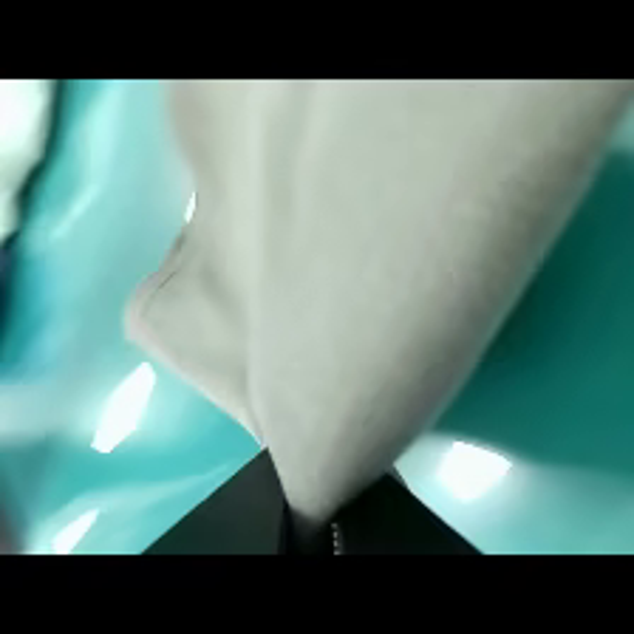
<question>Estimate how far from the lens point (196, 522) is. Use centimetres.</question>
<answer>About 11.5 cm from the camera.</answer>
<question>Find the depth of point (227, 530). Use centimetres.</question>
<answer>Point (227, 530) sits about 11.1 cm away.</answer>
<question>Camera distance of point (241, 482) (centimetres)?</question>
<answer>Estimated at 13.3 cm.</answer>
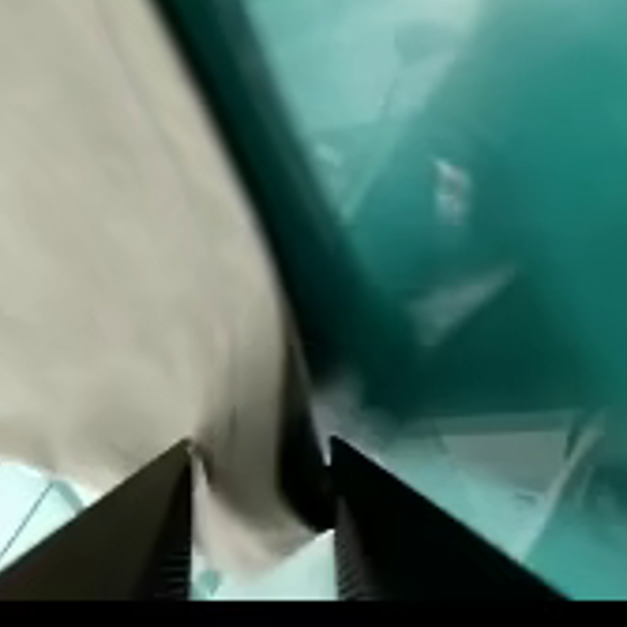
<question>Estimate how far from the lens point (272, 50) is. Use centimetres.</question>
<answer>About 11.6 cm from the camera.</answer>
<question>Find the depth of point (200, 84). Use centimetres.</question>
<answer>Point (200, 84) sits about 12.3 cm away.</answer>
<question>Camera distance of point (197, 433) (centimetres)?</question>
<answer>Estimated at 17.2 cm.</answer>
